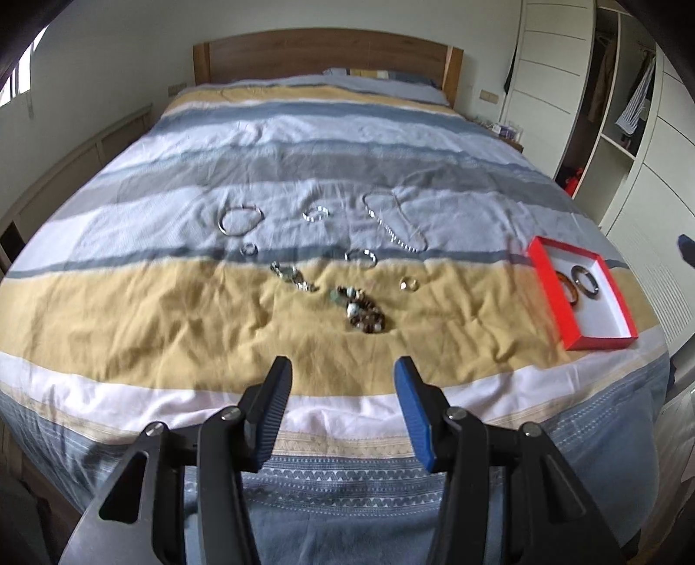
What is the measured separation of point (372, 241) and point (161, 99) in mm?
2198

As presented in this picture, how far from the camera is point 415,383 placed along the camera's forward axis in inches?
3.65

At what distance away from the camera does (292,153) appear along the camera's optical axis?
21.63 inches

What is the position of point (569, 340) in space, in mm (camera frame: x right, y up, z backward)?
(308, -66, -264)

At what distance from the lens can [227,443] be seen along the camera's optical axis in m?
0.060

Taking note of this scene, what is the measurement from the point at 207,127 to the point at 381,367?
1012mm

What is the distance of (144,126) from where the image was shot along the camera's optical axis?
1.287 metres

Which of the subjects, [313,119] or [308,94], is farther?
[308,94]

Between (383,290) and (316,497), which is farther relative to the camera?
(383,290)

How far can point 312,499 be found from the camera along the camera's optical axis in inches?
5.90

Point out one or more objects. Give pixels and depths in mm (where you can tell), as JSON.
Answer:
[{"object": "small ring", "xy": [408, 284]}, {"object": "red tray", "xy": [548, 282], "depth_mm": 325}, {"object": "silver cuff", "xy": [360, 256], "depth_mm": 338}, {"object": "little ring", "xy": [249, 248]}, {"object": "chain necklace", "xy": [393, 221]}, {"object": "bed", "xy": [130, 330], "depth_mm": 230}]

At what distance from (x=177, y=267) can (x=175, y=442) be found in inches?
11.27

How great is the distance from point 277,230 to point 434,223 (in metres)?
0.246

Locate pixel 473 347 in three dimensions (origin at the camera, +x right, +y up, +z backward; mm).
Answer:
(143, -61, -265)

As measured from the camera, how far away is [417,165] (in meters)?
0.550

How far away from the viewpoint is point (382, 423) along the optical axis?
8.00 inches

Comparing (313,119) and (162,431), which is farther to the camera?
(313,119)

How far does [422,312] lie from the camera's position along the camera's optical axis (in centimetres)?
28.8
